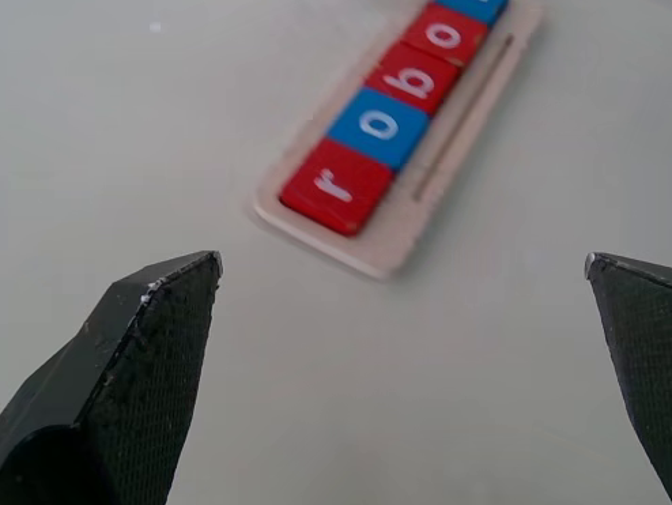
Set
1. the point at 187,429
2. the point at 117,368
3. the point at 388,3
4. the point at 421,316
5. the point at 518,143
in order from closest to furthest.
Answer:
1. the point at 117,368
2. the point at 187,429
3. the point at 421,316
4. the point at 518,143
5. the point at 388,3

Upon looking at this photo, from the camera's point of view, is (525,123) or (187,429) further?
(525,123)

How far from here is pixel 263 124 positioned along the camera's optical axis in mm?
212

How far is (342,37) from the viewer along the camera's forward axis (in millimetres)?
238

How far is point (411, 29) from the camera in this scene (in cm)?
23.0

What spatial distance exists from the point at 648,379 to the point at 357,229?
0.115 meters

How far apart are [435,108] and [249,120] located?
0.244ft

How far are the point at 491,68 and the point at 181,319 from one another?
0.195 meters

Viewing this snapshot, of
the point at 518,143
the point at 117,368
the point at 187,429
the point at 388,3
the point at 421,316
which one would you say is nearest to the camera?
the point at 117,368

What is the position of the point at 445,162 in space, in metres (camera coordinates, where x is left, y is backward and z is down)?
(-0.042, -0.203, -0.035)

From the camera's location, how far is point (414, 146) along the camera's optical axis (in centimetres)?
20.3

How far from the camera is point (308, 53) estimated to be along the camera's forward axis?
0.760ft

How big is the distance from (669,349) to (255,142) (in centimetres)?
16.4

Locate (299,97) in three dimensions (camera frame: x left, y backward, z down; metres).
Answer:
(0.015, -0.220, -0.064)

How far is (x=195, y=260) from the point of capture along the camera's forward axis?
0.296 feet

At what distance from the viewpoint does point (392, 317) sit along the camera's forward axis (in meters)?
0.176

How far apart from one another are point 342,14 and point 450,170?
0.100 metres

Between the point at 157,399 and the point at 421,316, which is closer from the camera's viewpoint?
the point at 157,399

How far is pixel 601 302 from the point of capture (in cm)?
9.6

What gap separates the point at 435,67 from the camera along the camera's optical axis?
220mm

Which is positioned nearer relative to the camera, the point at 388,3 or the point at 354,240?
the point at 354,240

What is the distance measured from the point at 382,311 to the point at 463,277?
0.031 meters

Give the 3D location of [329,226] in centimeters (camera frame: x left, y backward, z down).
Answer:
(0.2, -18.6, -0.9)
